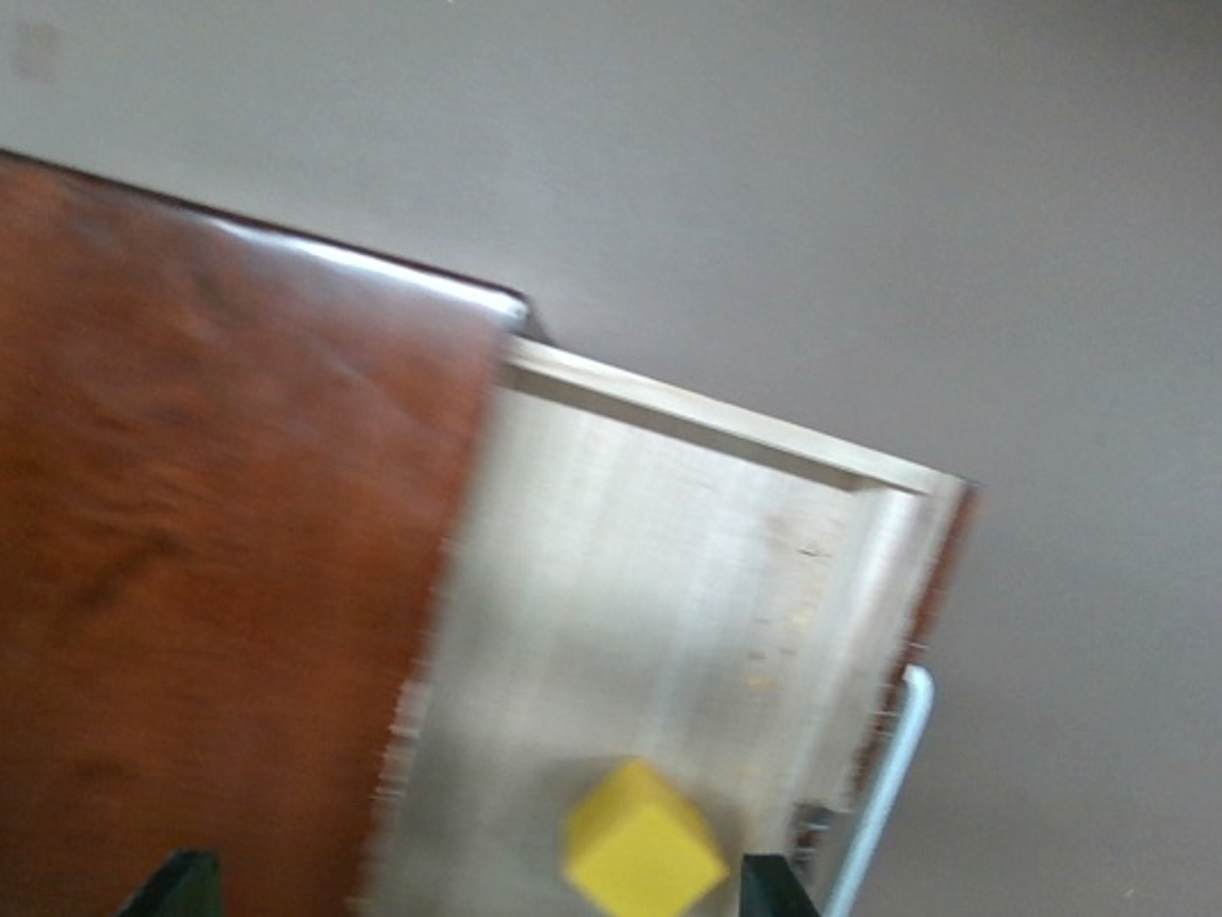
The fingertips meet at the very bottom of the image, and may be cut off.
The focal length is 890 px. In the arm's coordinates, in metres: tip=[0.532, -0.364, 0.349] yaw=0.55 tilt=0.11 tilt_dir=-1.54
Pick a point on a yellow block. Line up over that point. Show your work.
Yellow block: at (646, 858)
Going straight down, the gripper lands at: (546, 584)
Error right in the picture ≈ 0.042 m
Error up in the picture ≈ -0.101 m
Picture right, in the arm's axes = (cos(yaw), sin(yaw)) = (cos(0.55), sin(0.55)) = (0.853, 0.523)
Picture up, in the arm's axes = (-sin(yaw), cos(yaw)) = (-0.523, 0.853)
Move = error right × picture right + error up × picture up = 0.042 × (0.853, 0.523) + (-0.101) × (-0.523, 0.853) = (0.089, -0.064) m
Goal = tip + move = (0.532, -0.364) + (0.089, -0.064) = (0.621, -0.428) m
Length of the move = √(0.089² + (-0.064)²) = 0.110 m
Already lined up (within 0.02 m)? 0.110 ≥ 0.02, so no
